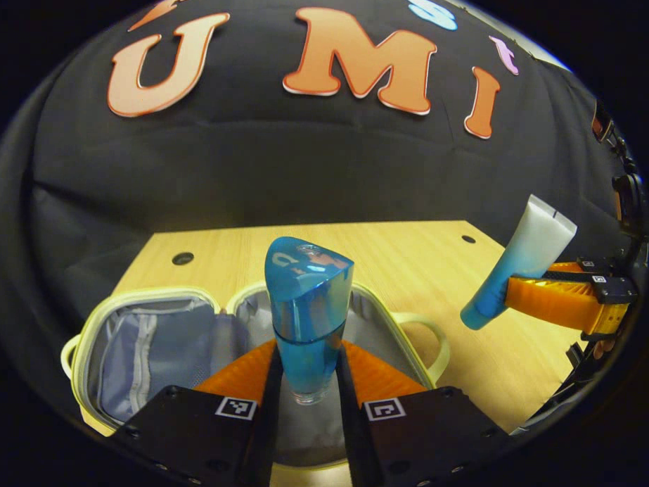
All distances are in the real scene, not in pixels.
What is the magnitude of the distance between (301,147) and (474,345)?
612 mm

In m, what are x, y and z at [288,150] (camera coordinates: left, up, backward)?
(0.083, 0.251, -0.491)

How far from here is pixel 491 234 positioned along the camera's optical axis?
0.858 m

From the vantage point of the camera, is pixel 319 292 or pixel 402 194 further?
pixel 402 194

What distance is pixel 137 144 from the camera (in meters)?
0.358

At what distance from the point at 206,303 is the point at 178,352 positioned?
103mm

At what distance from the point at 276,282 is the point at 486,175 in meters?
0.912

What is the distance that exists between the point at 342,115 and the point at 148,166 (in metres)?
0.504

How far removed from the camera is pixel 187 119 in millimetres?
365

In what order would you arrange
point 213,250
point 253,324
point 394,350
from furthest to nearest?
point 213,250, point 253,324, point 394,350

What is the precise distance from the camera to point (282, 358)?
110 mm

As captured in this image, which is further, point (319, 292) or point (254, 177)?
point (254, 177)

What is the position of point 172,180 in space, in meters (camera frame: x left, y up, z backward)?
(0.386, 0.186, -0.460)

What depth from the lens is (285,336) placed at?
0.094 m

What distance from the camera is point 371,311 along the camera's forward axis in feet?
1.045

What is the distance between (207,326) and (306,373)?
9.52 inches

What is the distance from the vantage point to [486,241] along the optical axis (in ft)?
2.394

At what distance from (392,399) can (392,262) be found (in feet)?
1.698

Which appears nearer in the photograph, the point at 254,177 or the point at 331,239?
the point at 254,177

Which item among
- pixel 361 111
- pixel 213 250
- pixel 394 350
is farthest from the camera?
pixel 213 250

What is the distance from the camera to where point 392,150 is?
1.782 feet

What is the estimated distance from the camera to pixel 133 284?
388 millimetres

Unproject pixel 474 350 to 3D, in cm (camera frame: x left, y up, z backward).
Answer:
(-28.1, -22.2, -30.2)
